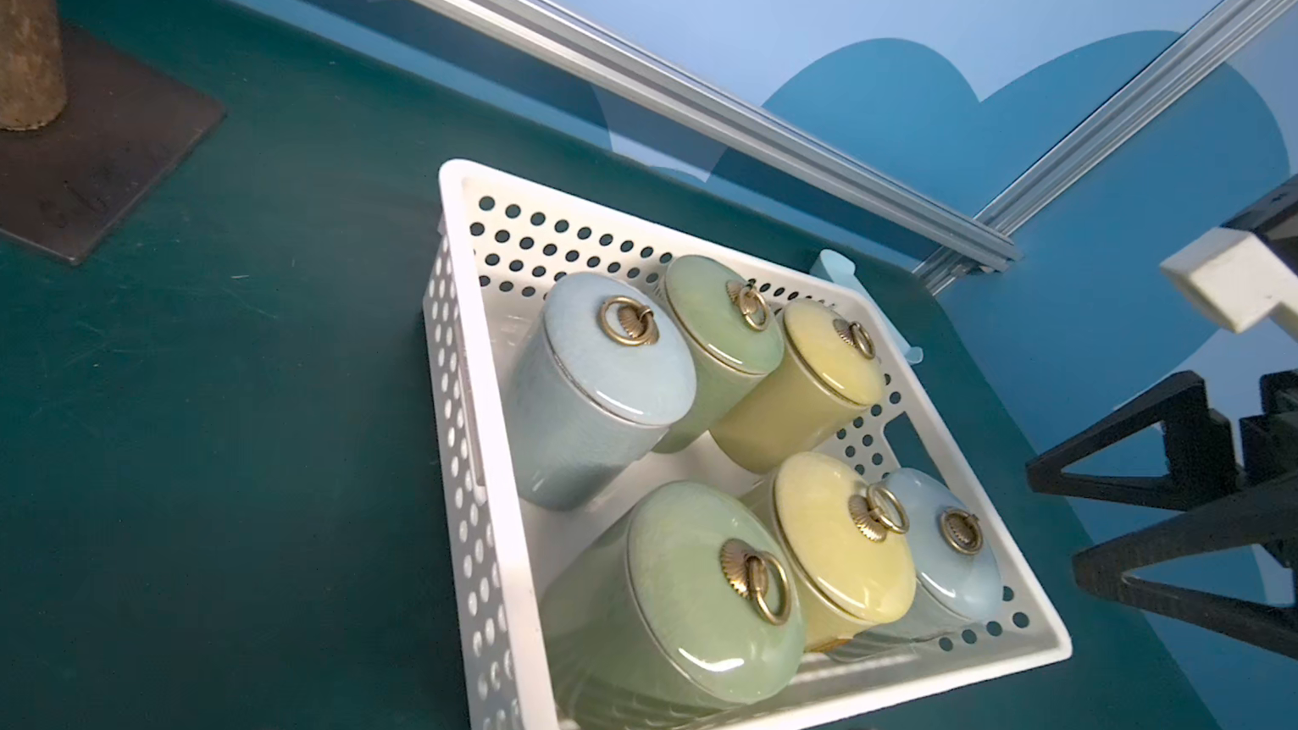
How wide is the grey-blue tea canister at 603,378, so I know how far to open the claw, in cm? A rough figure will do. roughly 7 cm
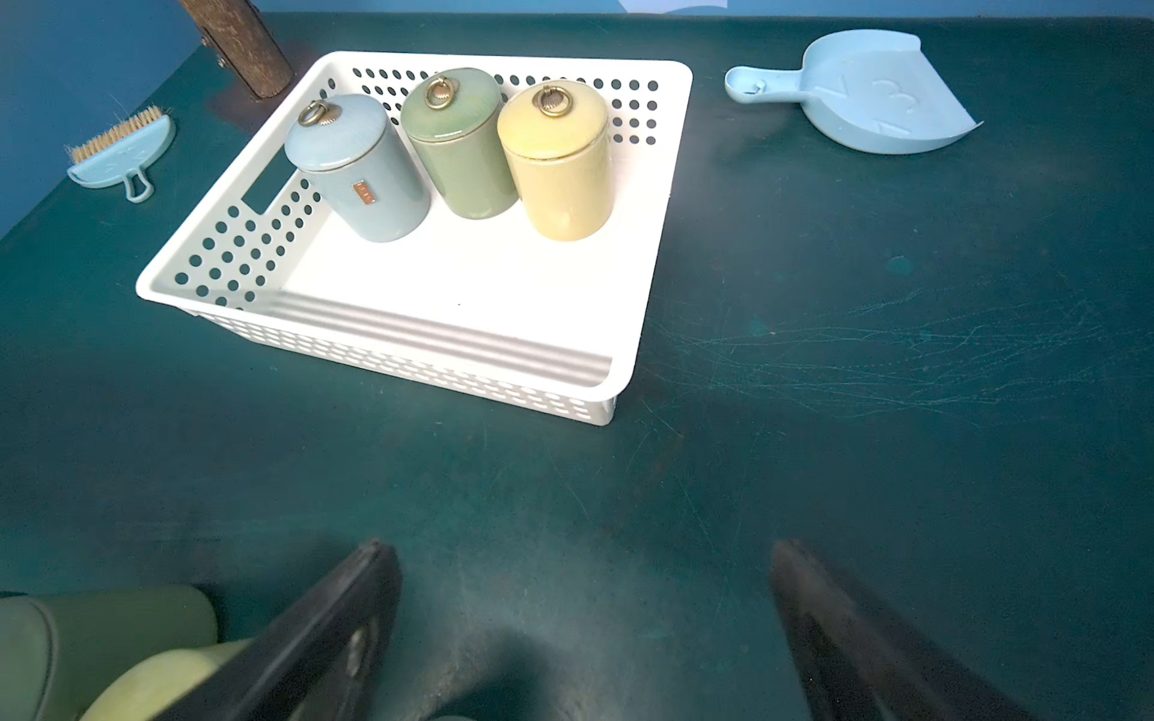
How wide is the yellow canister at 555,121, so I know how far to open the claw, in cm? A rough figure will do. roughly 7 cm
